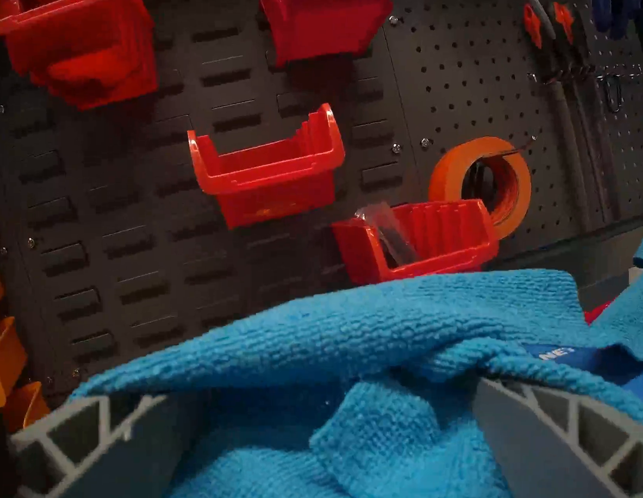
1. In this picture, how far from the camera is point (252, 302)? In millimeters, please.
424 mm
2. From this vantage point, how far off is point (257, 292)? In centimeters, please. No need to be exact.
42 cm
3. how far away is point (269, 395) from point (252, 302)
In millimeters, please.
326 mm
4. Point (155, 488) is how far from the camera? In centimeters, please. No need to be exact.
8 cm
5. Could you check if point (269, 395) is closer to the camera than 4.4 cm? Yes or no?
No
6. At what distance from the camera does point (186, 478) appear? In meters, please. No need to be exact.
0.09 m
